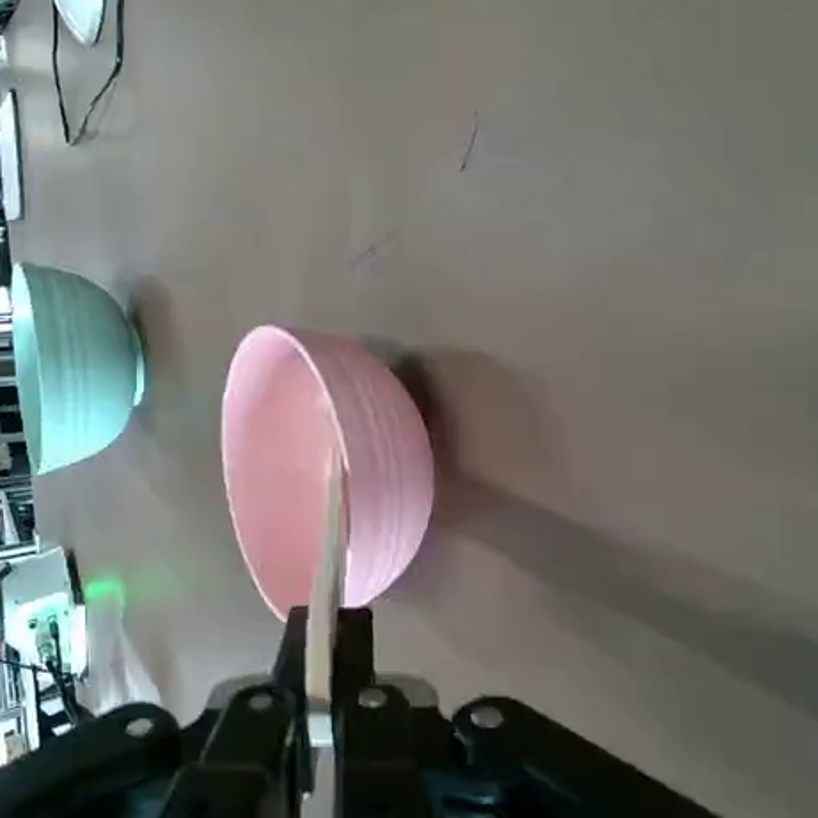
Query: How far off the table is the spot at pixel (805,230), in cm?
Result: Approx. 0 centimetres
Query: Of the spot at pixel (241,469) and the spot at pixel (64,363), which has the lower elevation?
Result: The spot at pixel (241,469)
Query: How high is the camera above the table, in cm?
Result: Approx. 17 centimetres
